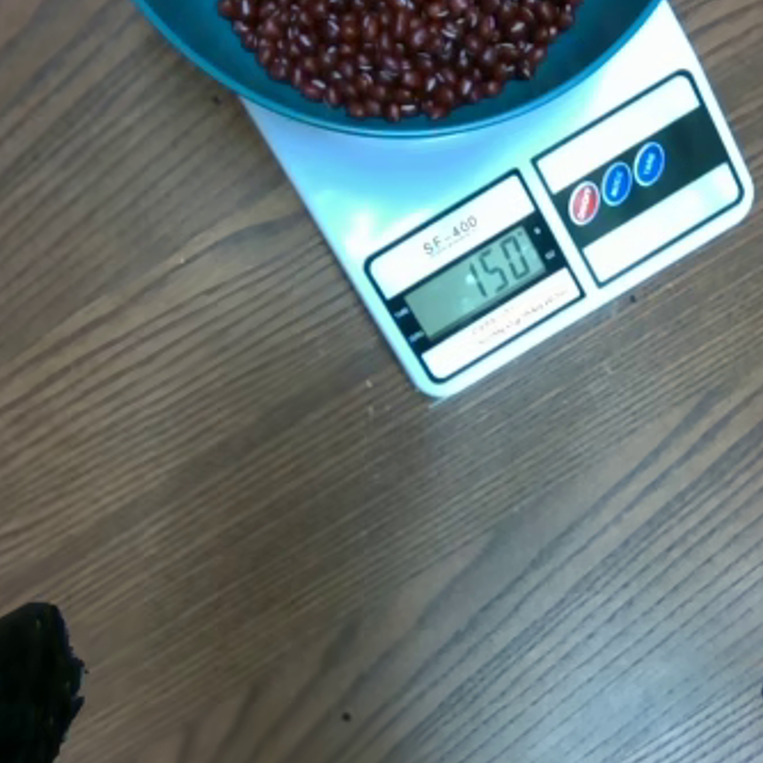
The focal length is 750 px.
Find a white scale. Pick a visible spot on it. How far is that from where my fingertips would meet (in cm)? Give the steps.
Where the fingertips would meet: pixel (432, 647), depth ≈ 9.5 cm
White scale: pixel (500, 223), depth ≈ 28.0 cm
Forward = object depth - fingertip depth = 28.0 - 9.5 = 18.5 cm
Right of the fingertips ≈ 2.4 cm
Down from the fingertips ≈ -9.4 cm
Distance = √(forward² + right² + down²) = √(18.5² + 2.4² + (-9.4)²) = 20.9 cm
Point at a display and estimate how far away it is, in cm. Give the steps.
Location: (500, 269)
Edges: (418, 319), (534, 249)
Size in the image = √((534 - 418)² + (319 - 249)²) = 135 px
Actual size ≈ 5.2 cm
Distance = focal length × actual size / size in the image = 750 × 5.2 / 135 = 28.9 cm
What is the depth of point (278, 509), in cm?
30.7
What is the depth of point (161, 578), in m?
0.306
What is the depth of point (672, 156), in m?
0.283
